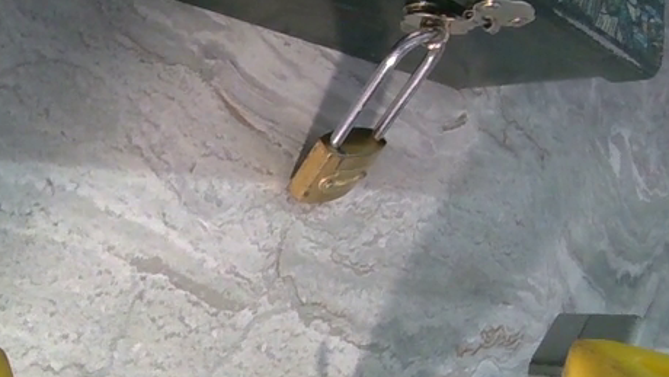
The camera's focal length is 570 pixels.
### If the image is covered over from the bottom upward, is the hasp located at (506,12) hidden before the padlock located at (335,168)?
No

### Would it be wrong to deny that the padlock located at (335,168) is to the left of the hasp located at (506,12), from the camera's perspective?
Yes

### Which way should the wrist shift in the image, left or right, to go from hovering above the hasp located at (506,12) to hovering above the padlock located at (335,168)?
Left

